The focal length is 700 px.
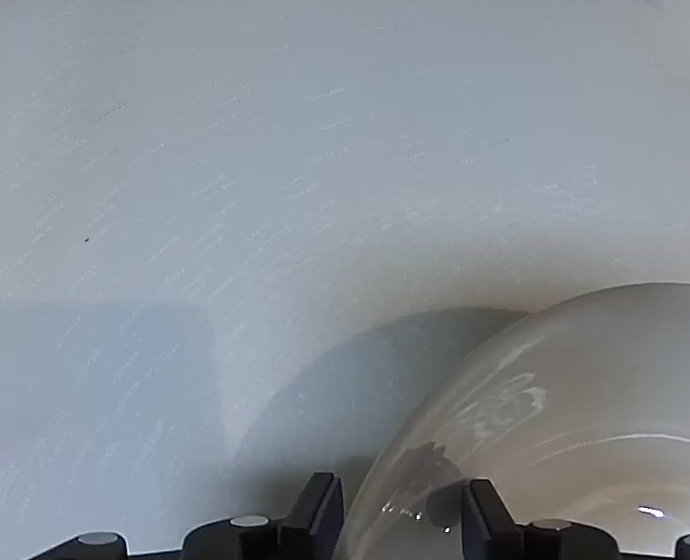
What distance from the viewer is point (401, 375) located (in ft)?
0.652

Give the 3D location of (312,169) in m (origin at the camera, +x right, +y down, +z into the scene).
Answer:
(-0.011, -0.037, 0.232)

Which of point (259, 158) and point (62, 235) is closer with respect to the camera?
point (62, 235)

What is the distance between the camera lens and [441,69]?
0.264m

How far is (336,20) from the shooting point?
10.71 inches

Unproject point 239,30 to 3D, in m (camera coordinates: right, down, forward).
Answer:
(-0.043, -0.100, 0.264)

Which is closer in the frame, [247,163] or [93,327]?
[93,327]

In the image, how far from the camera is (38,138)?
9.01 inches

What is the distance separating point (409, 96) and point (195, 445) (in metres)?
0.149

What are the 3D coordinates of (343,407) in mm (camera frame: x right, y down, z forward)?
(-1, 36, 192)

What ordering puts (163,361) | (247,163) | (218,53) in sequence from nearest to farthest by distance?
(163,361)
(247,163)
(218,53)

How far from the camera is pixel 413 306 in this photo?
210 mm

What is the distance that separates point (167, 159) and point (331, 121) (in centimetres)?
5.9

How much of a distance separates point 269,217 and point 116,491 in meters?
0.097

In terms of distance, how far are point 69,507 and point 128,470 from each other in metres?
0.020

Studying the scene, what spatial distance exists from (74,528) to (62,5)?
0.214 meters

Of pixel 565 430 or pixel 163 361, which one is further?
pixel 163 361

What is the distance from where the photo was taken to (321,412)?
19.0 cm

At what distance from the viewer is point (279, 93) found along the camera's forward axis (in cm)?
24.8

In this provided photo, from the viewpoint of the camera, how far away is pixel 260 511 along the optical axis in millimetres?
175

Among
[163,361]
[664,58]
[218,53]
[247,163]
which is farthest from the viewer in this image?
[664,58]

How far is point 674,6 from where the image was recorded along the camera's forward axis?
313 millimetres

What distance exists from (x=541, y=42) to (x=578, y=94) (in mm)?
32
